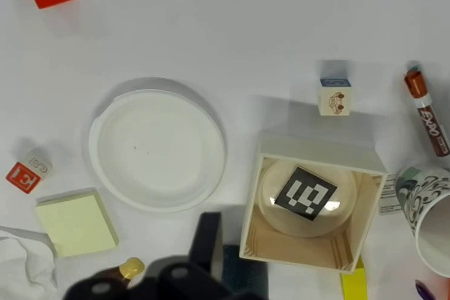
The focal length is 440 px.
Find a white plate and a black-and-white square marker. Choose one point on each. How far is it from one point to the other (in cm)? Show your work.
White plate: at (157, 150), depth ≈ 50.5 cm
Black-and-white square marker: at (306, 193), depth ≈ 52.4 cm
Gap in the image plane ≈ 18.0 cm
Depth gap = 52.4 - 50.5 = 1.9 cm
Distance = sqrt(gap in the image plane^2 + depth gap^2) = sqrt(18.0^2 + 1.9^2) = 18.1 cm
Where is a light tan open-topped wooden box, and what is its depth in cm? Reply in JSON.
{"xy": [322, 150], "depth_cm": 47.0}
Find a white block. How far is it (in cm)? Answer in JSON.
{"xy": [334, 100], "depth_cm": 44.6}
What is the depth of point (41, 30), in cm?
45.2
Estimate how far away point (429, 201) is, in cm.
41.1
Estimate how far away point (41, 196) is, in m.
0.540
